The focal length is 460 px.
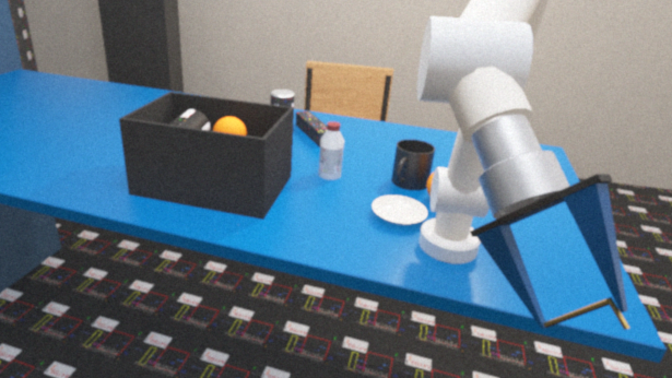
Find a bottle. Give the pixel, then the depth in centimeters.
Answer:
(331, 152), 105.2 centimeters

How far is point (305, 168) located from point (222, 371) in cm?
91.1

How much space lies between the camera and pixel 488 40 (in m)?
0.41

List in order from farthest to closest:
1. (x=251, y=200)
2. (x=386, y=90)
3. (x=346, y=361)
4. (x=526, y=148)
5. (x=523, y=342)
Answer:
(x=386, y=90) > (x=523, y=342) > (x=346, y=361) > (x=251, y=200) > (x=526, y=148)

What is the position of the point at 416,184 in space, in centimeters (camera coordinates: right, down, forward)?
(18.0, -1.2, 106.3)

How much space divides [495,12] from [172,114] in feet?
2.67

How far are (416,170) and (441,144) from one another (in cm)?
32.3

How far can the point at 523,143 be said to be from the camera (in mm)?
393

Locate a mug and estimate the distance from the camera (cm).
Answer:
(412,164), 104.1 cm

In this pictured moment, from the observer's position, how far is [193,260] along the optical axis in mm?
2150

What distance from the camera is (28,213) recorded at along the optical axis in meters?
1.90

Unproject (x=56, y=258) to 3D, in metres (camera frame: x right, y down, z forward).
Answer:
(-1.298, 0.323, 2.066)

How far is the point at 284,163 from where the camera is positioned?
100.1 centimetres

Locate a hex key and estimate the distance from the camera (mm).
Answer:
[587,309], 364 mm

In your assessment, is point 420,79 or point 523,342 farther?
point 523,342

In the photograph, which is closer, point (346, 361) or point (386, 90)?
point (346, 361)

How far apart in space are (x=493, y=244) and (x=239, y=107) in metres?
0.73

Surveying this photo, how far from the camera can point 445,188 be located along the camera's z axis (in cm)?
78.8

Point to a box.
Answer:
(310,126)

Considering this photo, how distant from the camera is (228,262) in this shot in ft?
7.09

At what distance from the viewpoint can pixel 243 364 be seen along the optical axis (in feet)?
5.46
